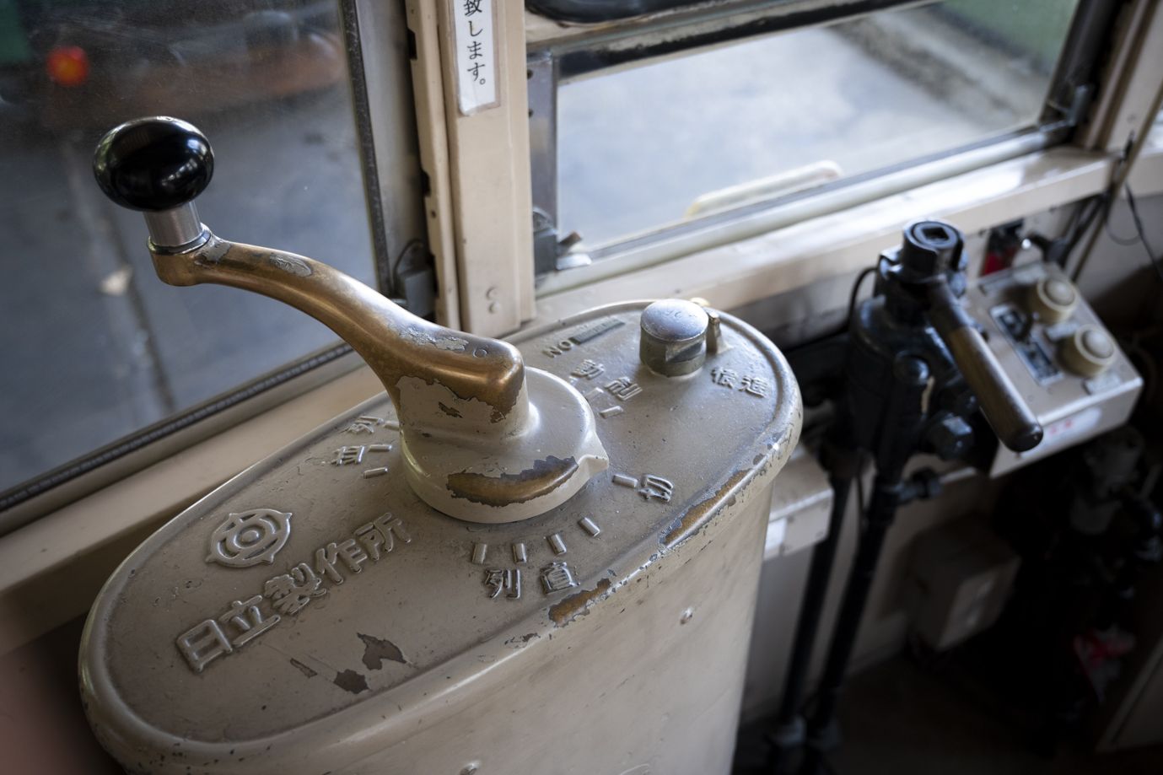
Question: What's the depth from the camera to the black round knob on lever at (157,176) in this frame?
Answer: 64.4 centimetres

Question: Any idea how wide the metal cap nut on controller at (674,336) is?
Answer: 4.5 centimetres

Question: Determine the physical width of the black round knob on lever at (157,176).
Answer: 5.1 centimetres

